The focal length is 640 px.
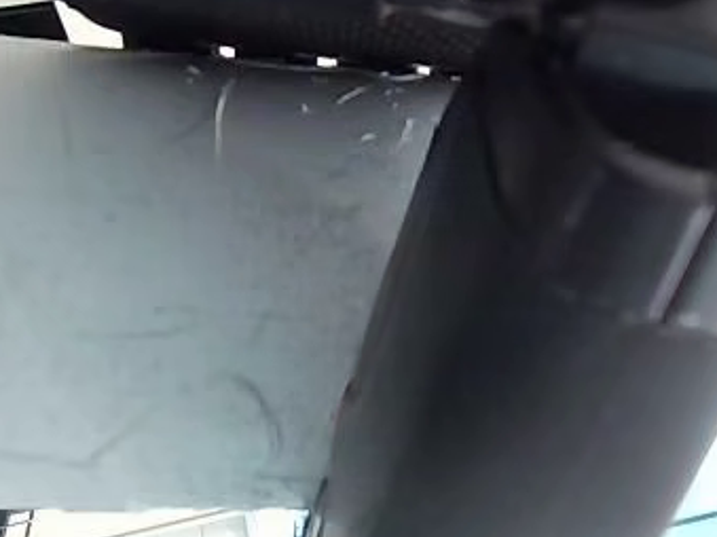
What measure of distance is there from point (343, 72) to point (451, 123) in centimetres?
2.7

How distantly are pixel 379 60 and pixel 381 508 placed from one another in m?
0.052

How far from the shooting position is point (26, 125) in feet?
0.262

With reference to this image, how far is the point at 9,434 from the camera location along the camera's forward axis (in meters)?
0.082

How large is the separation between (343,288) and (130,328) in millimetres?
26

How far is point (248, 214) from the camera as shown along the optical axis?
78mm

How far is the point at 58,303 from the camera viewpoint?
7.8cm

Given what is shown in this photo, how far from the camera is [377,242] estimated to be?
7.8 centimetres

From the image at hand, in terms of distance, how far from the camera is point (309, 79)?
82 mm

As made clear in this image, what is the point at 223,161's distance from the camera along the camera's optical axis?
0.079 m

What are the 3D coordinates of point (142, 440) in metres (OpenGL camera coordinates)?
(-0.026, -0.021, -0.082)

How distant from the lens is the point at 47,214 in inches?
3.08

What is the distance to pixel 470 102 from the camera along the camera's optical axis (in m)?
0.057

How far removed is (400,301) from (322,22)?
0.031 m

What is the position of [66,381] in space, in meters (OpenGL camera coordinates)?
(-0.034, -0.013, -0.080)

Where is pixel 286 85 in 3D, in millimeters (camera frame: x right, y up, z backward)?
(-9, 24, -82)

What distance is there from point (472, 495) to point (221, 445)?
0.109 feet
